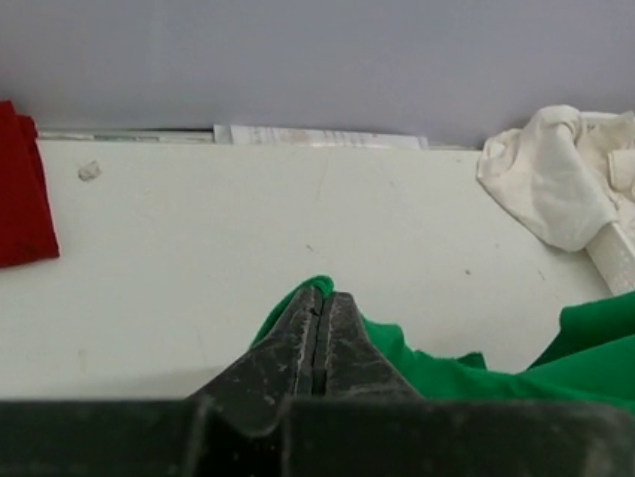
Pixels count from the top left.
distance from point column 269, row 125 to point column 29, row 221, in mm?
Around 347mm.

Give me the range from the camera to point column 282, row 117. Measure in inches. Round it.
Point column 282, row 117 sits about 32in away.

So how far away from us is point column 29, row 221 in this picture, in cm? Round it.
Estimated at 59cm.

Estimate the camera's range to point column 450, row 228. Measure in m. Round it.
0.78m.

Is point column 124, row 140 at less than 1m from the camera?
Yes

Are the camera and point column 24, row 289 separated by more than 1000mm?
No

